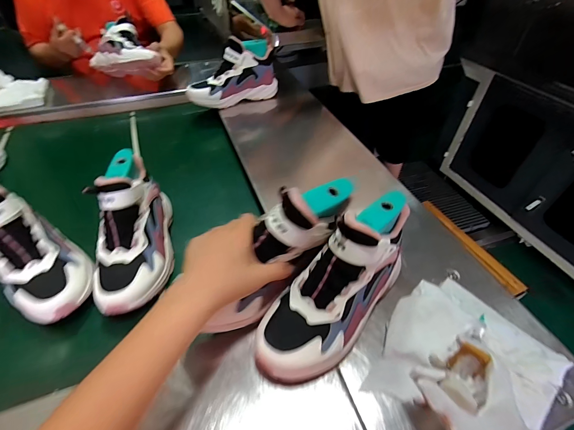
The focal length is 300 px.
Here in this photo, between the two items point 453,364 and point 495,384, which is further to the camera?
point 453,364

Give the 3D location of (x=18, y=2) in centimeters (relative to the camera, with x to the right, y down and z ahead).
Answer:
(-88.1, -69.9, 97.0)

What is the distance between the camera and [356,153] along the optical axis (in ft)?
2.815

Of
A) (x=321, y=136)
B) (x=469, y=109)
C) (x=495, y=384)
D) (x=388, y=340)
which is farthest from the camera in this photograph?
(x=469, y=109)

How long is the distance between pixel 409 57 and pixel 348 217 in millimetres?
706

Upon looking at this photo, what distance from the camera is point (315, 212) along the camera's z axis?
1.093ft

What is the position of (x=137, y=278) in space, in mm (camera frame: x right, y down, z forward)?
(-222, 94, 439)

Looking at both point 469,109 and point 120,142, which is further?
point 469,109

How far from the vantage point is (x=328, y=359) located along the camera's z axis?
33.9 cm

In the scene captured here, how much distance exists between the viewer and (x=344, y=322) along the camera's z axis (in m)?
0.353

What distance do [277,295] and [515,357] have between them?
301 millimetres

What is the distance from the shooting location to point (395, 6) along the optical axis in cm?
71.9

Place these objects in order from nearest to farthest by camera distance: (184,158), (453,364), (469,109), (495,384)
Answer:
1. (495,384)
2. (453,364)
3. (184,158)
4. (469,109)

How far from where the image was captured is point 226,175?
70.7cm

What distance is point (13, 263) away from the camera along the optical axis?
0.419m

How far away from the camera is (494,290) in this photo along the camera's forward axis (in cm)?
44.3

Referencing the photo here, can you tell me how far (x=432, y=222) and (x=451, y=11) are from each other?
0.591 meters

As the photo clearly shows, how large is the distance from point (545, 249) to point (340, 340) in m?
1.556

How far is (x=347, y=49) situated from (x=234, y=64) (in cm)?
30.5

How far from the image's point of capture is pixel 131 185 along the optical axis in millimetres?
460

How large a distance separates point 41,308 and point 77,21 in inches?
39.53

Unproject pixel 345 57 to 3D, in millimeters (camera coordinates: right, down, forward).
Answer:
(162, -437, 821)

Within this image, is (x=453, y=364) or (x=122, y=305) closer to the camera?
(x=453, y=364)
